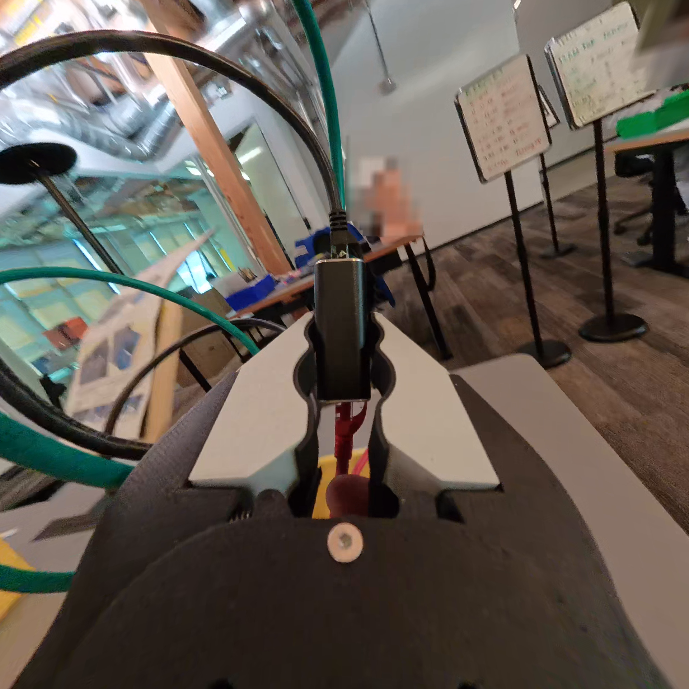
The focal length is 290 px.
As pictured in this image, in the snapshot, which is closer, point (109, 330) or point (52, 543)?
point (109, 330)

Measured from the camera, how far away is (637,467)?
90.0 cm

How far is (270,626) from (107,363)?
611mm

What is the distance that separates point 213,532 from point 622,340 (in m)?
1.848

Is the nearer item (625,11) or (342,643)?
(342,643)

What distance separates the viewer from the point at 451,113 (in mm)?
3502

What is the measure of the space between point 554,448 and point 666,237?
6.825ft

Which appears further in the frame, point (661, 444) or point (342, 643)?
point (661, 444)

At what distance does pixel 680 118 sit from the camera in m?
1.378

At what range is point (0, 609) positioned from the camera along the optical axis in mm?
466

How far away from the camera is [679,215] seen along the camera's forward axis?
78.84 inches

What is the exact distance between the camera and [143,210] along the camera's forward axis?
468.1 centimetres

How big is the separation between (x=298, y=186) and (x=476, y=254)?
229.4 centimetres

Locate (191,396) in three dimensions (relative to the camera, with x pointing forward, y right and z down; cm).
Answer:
(334.2, -177.3, 60.4)

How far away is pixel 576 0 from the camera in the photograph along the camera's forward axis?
4.405 m

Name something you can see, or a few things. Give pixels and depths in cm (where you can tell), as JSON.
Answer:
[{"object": "green cord", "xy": [320, 74]}, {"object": "small black box-shaped switch", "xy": [342, 328], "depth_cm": 11.5}, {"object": "thick black cord", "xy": [186, 48]}, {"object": "red cord plug", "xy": [345, 429]}]

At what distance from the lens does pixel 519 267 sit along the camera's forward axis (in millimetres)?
2531

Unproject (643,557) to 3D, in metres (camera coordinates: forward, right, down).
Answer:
(0.217, 0.225, 0.160)
